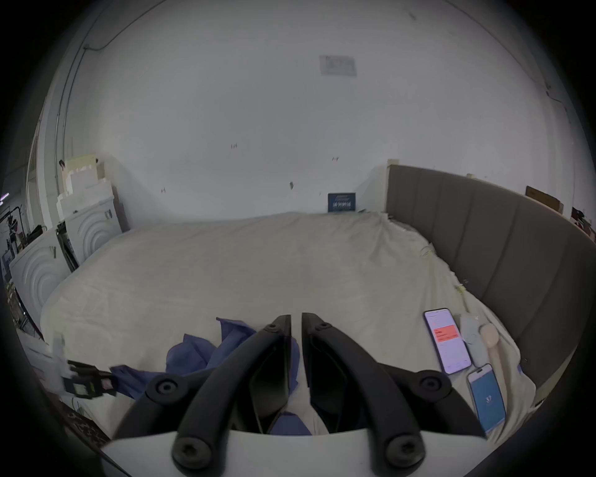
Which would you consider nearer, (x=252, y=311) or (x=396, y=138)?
(x=252, y=311)

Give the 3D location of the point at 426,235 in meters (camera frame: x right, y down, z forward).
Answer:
(0.499, -0.012, 0.569)

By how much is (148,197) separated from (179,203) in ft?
1.16

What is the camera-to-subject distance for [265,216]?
1067mm

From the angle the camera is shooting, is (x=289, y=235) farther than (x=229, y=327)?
Yes

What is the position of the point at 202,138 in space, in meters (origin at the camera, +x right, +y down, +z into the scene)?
(-0.624, -0.653, 0.915)

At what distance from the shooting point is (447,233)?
0.45 meters

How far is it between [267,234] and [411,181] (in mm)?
707

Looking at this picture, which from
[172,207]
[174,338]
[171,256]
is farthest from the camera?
[172,207]

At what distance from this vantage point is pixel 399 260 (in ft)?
1.69

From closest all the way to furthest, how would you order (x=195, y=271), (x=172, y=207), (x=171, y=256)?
(x=195, y=271)
(x=171, y=256)
(x=172, y=207)

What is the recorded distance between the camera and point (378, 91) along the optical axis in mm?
766

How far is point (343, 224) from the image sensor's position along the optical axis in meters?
0.84

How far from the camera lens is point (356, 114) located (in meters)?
0.85

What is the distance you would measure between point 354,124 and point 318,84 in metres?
0.33

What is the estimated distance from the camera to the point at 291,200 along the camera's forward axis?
42.98 inches

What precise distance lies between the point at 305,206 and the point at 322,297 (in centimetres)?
76.8

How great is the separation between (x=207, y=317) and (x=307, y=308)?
245 millimetres

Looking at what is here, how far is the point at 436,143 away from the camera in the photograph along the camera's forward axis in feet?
2.83

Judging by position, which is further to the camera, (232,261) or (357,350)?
(232,261)

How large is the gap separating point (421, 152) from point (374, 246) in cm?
87.4

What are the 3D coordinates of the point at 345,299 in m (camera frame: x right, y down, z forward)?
(0.113, 0.148, 0.402)

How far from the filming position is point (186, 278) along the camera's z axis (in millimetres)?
501
